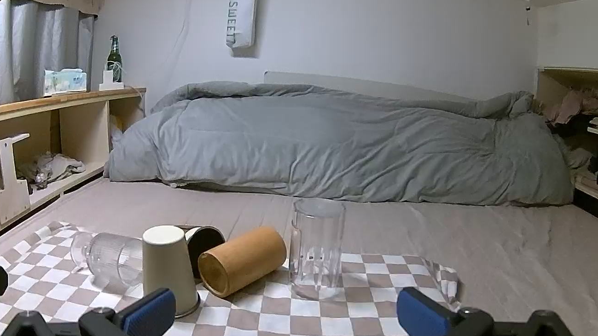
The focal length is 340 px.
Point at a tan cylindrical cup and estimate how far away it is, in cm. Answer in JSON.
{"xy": [254, 254], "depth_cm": 47.0}
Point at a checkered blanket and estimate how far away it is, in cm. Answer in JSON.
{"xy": [262, 333], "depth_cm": 39.1}
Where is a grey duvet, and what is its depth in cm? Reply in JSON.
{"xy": [290, 140], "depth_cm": 114.0}
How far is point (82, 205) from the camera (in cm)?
84.7
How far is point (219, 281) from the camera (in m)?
0.452
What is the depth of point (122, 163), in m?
1.065
